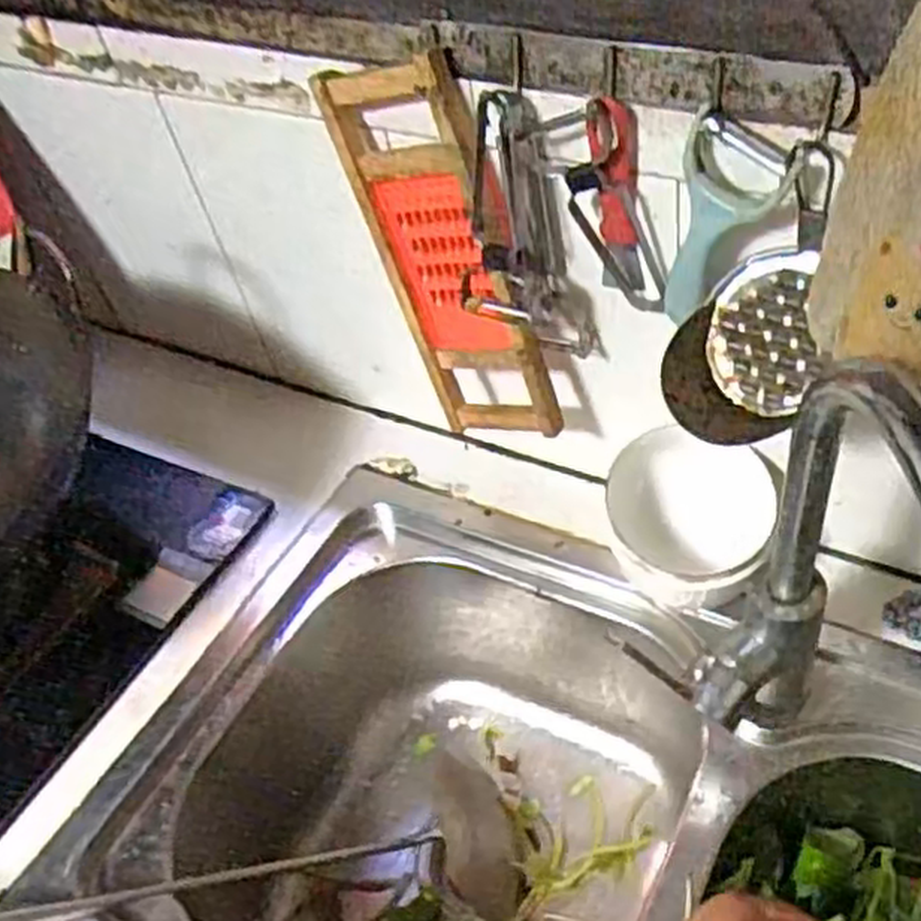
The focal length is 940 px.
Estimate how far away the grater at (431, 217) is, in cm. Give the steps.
Opposite edges: (377, 67), (527, 432)
True span ≈ 25.8 cm
Span in pixels = √((527 − 377)² + (432 − 67)²) = 395 px
Distance from the camera = focal length × true span ÷ span in pixels = 940 × 25.8 ÷ 395 = 61.4 cm
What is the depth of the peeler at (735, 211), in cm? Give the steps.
Opposite edges: (737, 120), (676, 324)
True span ≈ 11.7 cm
Span in pixels = √((737 − 676)² + (324 − 120)²) = 213 px
Distance from the camera = focal length × true span ÷ span in pixels = 940 × 11.7 ÷ 213 = 51.6 cm
